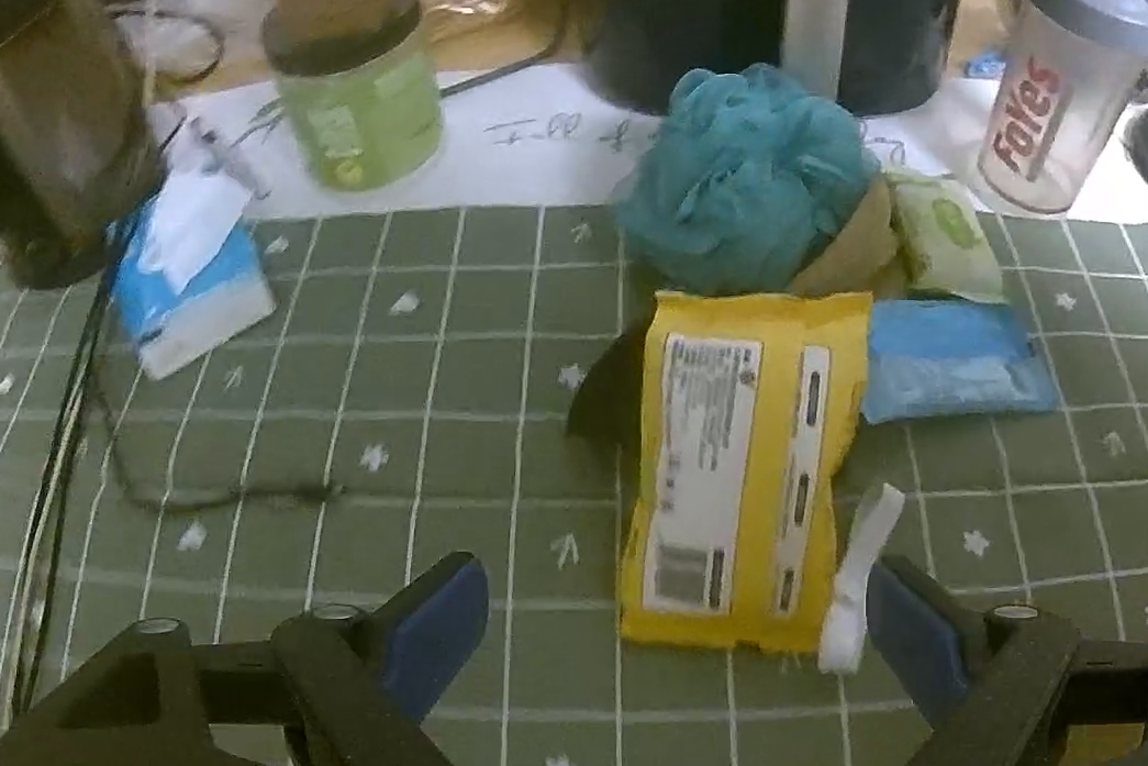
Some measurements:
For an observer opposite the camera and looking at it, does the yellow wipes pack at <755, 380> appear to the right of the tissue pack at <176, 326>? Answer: no
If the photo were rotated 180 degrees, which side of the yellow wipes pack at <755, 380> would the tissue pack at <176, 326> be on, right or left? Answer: right
